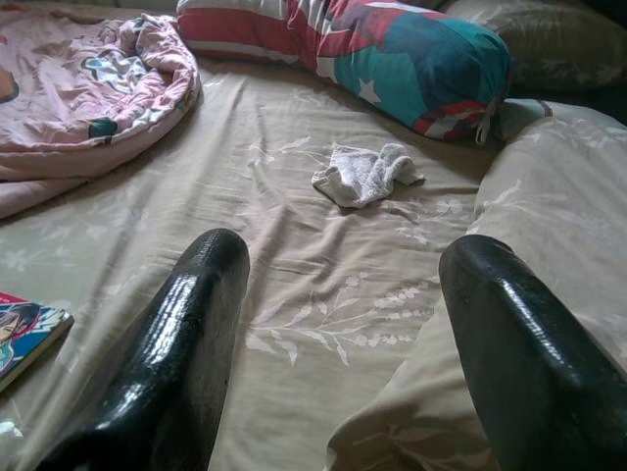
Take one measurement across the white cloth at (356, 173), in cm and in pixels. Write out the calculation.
Real span ≈ 17.1 cm
Opposite edges: (318, 191), (406, 150)
Apparent span = √((406 − 318)² + (191 − 150)²) = 97 px
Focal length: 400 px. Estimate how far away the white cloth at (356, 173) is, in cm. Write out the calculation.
Distance = focal length × real span / apparent span = 400 × 17.1 / 97 = 70.5 cm
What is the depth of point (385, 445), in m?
0.327
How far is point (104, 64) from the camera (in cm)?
89.9
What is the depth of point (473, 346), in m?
0.084
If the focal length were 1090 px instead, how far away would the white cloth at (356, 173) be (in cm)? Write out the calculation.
Distance = focal length × real span / apparent span = 1090 × 17.1 / 97 = 192.2 cm
